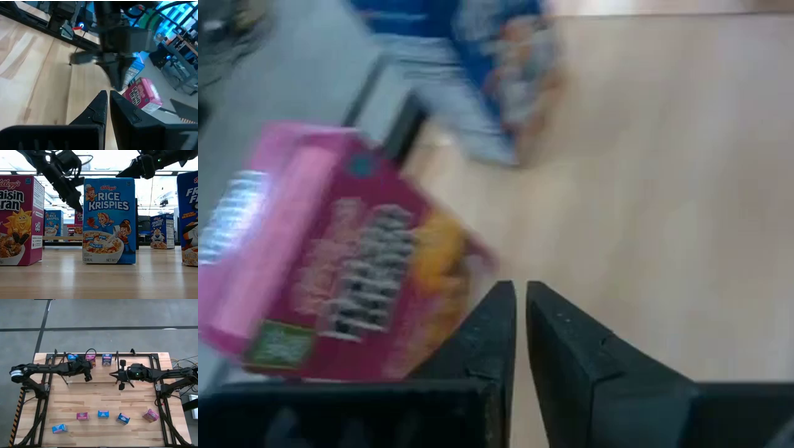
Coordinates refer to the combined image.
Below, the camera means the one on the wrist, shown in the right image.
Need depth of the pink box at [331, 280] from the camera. Around 4.7 in
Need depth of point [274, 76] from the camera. Around 81.7 in
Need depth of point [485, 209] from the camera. Around 9.2 in
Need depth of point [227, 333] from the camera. Around 4.0 in
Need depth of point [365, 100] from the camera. Around 69.5 in
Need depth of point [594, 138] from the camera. Around 8.9 in
